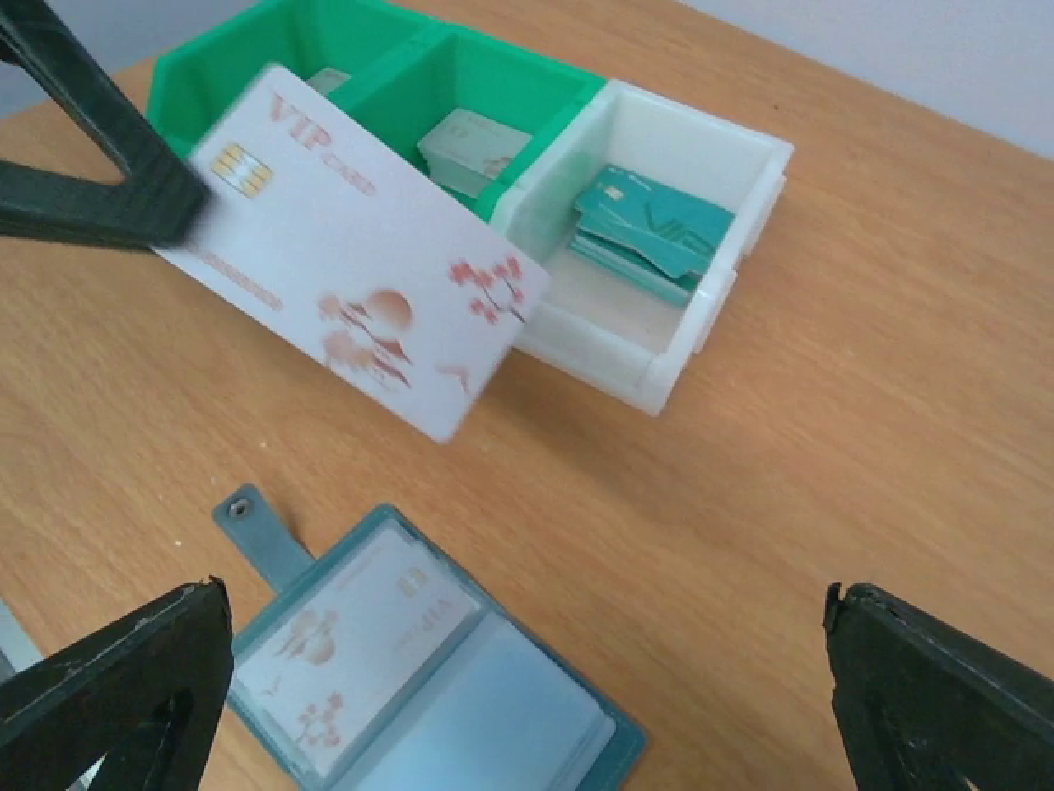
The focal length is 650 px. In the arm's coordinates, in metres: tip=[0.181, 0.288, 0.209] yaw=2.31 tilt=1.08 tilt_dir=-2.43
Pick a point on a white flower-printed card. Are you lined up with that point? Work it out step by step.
White flower-printed card: at (323, 238)
Where the gripper would land if it went straight down: (502, 768)
Offset right in the image ≈ -0.047 m
Offset up in the image ≈ 0.089 m
Image right, in the arm's axes = (cos(yaw), sin(yaw)) = (cos(2.31), sin(2.31)) = (-0.674, 0.739)
Image up, in the arm's axes = (-sin(yaw), cos(yaw)) = (-0.739, -0.674)
Move = offset right × image right + offset up × image up = -0.047 × (-0.674, 0.739) + 0.089 × (-0.739, -0.674) = (-0.034, -0.095) m
Target = tip + move = (0.181, 0.288) + (-0.034, -0.095) = (0.147, 0.193) m
Length of the move = √((-0.034)² + (-0.095)²) = 0.101 m
Lined up (within 0.02 m)? 0.101 ≥ 0.02, so no
